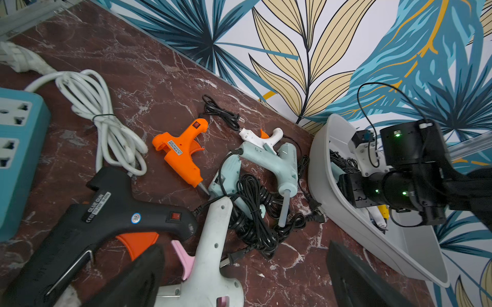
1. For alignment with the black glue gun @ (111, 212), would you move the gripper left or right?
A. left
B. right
A. left
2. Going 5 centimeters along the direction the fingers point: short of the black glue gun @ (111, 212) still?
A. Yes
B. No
A. Yes
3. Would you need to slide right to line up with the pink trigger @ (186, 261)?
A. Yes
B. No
B. No
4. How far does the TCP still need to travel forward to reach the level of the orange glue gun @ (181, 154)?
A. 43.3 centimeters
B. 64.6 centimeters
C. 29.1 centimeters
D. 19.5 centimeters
D. 19.5 centimeters
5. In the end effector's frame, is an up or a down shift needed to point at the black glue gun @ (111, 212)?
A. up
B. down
B. down
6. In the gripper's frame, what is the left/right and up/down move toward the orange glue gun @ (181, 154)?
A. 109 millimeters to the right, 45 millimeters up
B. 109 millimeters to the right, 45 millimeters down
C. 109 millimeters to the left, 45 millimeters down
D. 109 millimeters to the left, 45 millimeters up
C. 109 millimeters to the left, 45 millimeters down
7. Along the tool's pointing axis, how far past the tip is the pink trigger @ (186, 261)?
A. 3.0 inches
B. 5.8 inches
A. 3.0 inches
